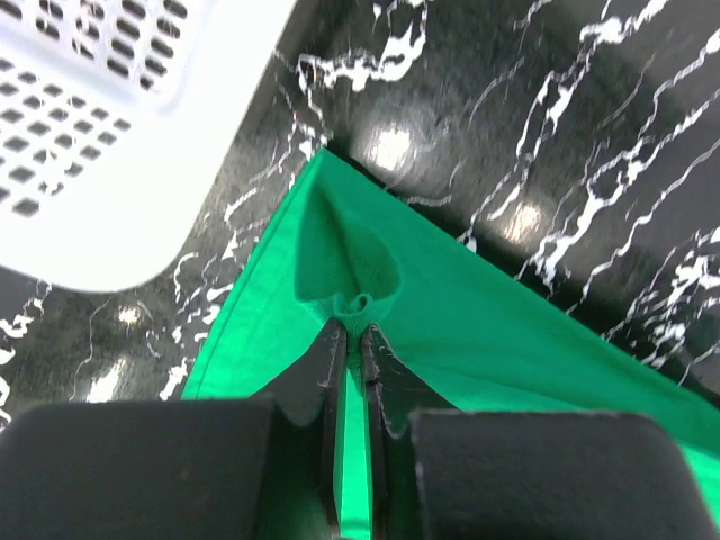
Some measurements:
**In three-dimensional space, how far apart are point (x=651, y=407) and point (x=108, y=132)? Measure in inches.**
about 16.1 in

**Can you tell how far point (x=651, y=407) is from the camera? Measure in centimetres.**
about 34.0 cm

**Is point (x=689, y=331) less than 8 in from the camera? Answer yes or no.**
no

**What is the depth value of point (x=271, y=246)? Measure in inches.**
about 10.6 in

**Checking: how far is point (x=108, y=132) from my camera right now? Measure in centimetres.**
about 19.9 cm

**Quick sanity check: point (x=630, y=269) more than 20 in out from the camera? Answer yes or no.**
no

